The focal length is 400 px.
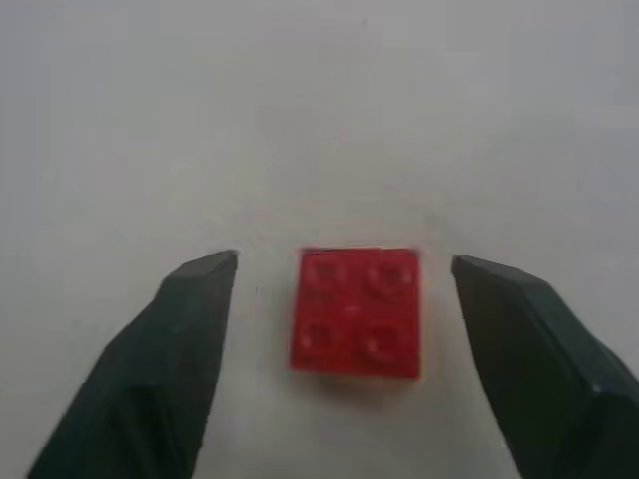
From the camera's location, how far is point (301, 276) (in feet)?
0.33

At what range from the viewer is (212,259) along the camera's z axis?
0.09 metres

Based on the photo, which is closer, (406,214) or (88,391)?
(88,391)

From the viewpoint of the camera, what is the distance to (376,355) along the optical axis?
0.09 meters

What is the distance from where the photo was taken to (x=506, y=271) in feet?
0.27

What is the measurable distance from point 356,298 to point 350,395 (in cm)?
2.5

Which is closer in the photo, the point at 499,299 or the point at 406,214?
the point at 499,299

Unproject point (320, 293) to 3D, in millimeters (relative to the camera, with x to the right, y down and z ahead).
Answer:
(0, 13, 99)

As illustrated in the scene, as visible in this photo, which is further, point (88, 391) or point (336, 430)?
point (336, 430)

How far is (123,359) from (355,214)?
0.08 meters

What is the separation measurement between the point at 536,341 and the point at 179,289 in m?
0.06

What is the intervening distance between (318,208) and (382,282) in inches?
1.75

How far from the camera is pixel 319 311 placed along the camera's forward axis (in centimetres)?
9.7

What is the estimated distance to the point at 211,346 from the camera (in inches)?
3.11

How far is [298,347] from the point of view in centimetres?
9.5

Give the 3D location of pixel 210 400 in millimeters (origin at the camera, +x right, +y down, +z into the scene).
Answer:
(-22, 32, 78)

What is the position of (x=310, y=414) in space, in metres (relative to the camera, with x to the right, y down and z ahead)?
(-0.002, 0.043, 0.098)

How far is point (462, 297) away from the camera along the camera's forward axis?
9.2 centimetres

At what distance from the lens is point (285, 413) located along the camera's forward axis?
0.10 metres
